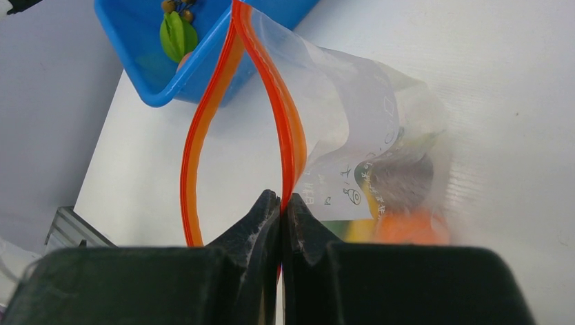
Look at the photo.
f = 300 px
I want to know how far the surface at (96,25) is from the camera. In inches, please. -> I'd estimate 23.7 inches.
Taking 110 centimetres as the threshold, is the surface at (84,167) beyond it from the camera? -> No
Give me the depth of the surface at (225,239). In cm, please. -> About 8.8 centimetres from the camera.
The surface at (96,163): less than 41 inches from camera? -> Yes
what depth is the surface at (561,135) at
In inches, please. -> That's 11.1 inches.
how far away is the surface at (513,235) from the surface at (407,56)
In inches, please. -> They're about 8.9 inches apart.
